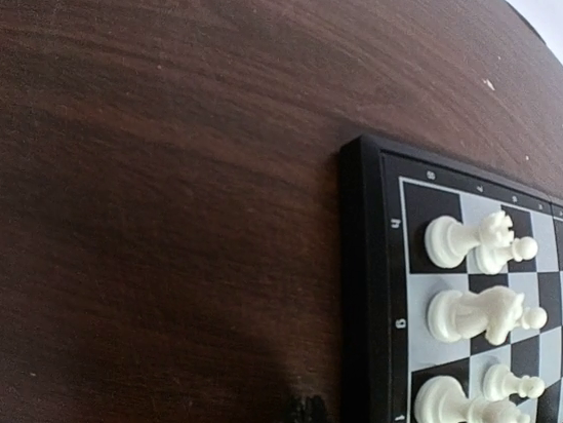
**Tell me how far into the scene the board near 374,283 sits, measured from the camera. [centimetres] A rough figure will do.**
10 cm

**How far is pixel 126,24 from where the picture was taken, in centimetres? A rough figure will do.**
10 cm

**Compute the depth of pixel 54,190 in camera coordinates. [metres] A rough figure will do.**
0.08 m

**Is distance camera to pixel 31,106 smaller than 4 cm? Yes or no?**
no

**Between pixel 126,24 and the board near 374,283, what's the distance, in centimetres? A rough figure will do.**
12 cm

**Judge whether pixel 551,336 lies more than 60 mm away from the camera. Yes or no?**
yes

